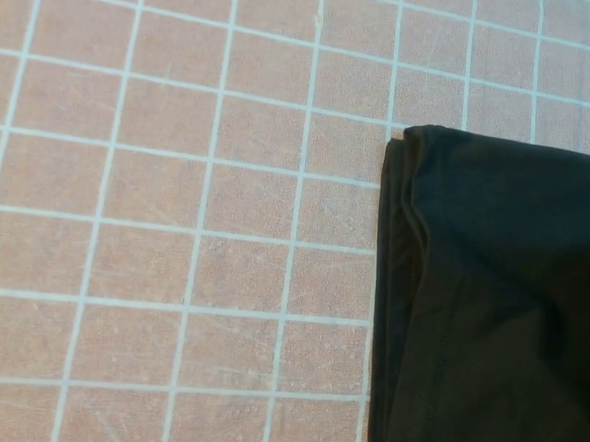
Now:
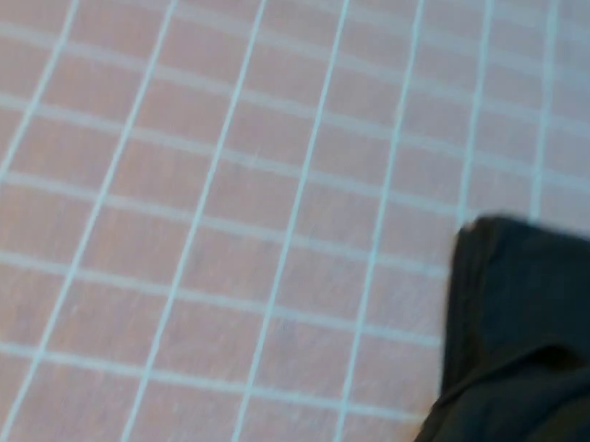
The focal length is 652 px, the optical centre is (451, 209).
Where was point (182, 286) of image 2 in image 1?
[106, 214]
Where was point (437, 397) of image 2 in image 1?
[374, 303]
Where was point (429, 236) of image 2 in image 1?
[357, 149]
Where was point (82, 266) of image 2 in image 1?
out of view
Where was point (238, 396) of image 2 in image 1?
[177, 314]
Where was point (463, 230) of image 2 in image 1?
[392, 142]
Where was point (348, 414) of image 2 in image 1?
[286, 326]
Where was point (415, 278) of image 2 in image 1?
[345, 192]
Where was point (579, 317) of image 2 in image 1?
[508, 220]
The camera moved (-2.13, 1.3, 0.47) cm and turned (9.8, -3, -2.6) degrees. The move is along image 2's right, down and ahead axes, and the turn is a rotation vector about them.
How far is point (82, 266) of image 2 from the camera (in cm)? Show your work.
Match in image 1: out of view, so can't triangulate
Depth by eye: about 32.0 cm
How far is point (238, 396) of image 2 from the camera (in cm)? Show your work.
Match in image 1: (177, 314)
Lens distortion: small
Corrected for the turn = (177, 314) rotated by (-9.8, 3, 2.6) degrees = (199, 417)
Parallax in x = 199 - 238 = -39 px
Pixels from centre = 199 - 451 = -252 px
Depth = (focal length * move right - pixels from centre * move ahead) / parallax = (652 * (-2.13) - (-252) * 0.47) / (-39) = (-1388.76 - (-118.44)) / (-39) = -1270.32 / (-39) = 32.6 cm
